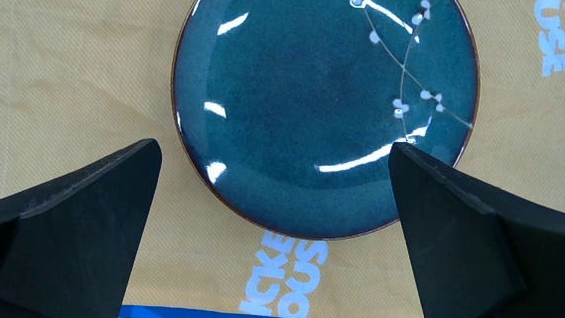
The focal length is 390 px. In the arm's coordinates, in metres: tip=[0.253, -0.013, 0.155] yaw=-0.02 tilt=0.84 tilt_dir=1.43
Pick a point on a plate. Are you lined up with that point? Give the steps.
Plate: pixel (323, 78)
Going straight down, the gripper lands at: (257, 119)
Gap right in the picture ~ 0.047 m
Gap up in the picture ~ 0.029 m
Picture right, in the arm's axes = (cos(yaw), sin(yaw)) = (cos(-0.02), sin(-0.02)) = (1.000, -0.020)
Picture up, in the arm's axes = (-sin(yaw), cos(yaw)) = (0.020, 1.000)
Move = gap right * picture right + gap up * picture up = 0.047 * (1.000, -0.020) + 0.029 * (0.020, 1.000) = (0.048, 0.028) m
Target = tip + move = (0.253, -0.013) + (0.048, 0.028) = (0.301, 0.015) m
Distance to move = sqrt(0.048**2 + 0.028**2) = 0.056 m
Lined up (within 0.02 m)? 0.056 >= 0.02, so no
